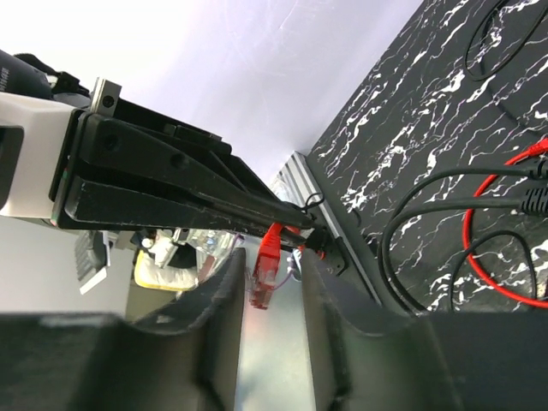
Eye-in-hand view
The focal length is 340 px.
From the viewpoint of this photo, the point at 509,221 is 41.8 cm away.
Of the point at 276,304 and the point at 428,156, the more distant from the viewpoint is the point at 276,304.
Looking through the camera, the point at 484,210 is about 44.8 cm away.
The Euclidean distance from the point at 484,210 to the point at 428,156 measures 14.0 cm.
Seen from the camera, the point at 361,37 lies at a depth of 76.0 cm.
